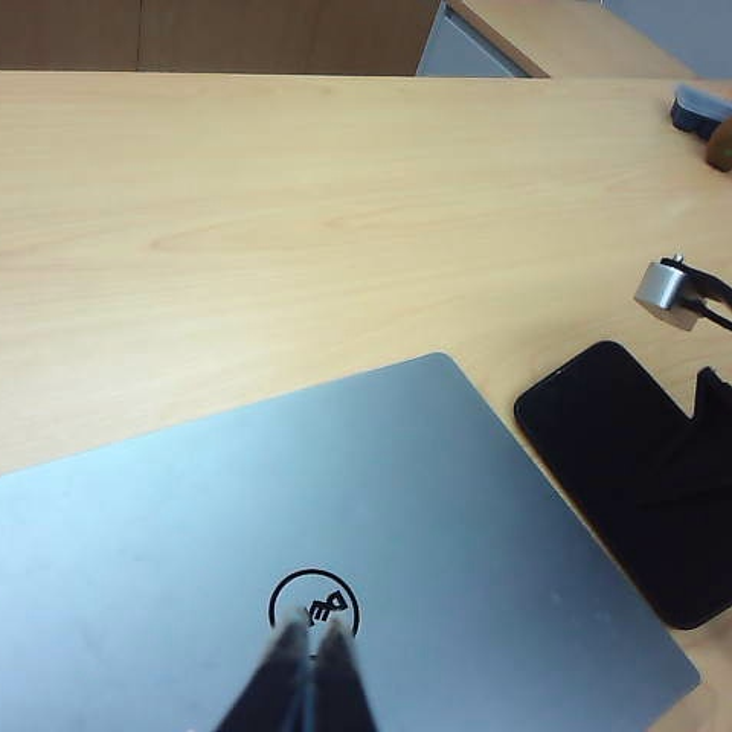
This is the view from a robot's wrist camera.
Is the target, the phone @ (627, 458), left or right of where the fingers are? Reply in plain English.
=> The answer is right.
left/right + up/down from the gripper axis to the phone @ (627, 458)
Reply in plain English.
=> Move 0.156 m to the right and 0.171 m down.
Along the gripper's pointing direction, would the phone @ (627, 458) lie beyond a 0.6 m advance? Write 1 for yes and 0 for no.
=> 0
